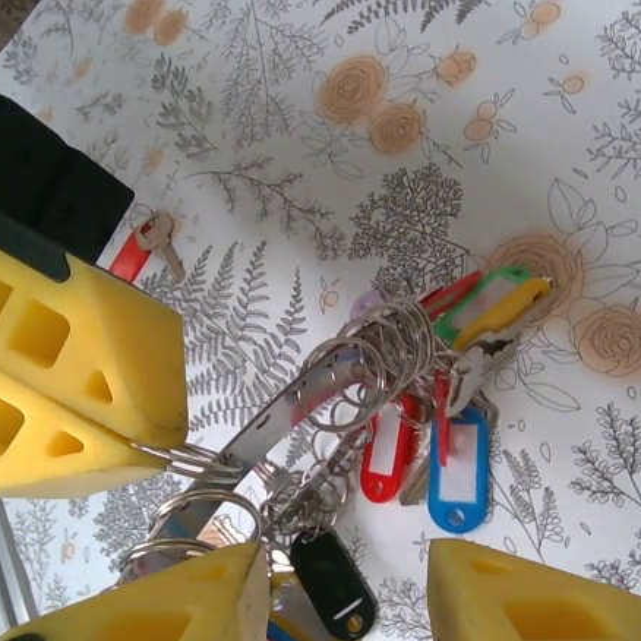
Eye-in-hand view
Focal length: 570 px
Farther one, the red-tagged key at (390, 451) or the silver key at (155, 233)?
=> silver key
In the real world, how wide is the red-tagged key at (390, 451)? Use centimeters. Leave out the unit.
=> 1.8
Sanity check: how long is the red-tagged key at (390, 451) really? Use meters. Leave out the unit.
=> 0.046
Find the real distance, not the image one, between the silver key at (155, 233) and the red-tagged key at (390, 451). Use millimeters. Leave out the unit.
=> 202
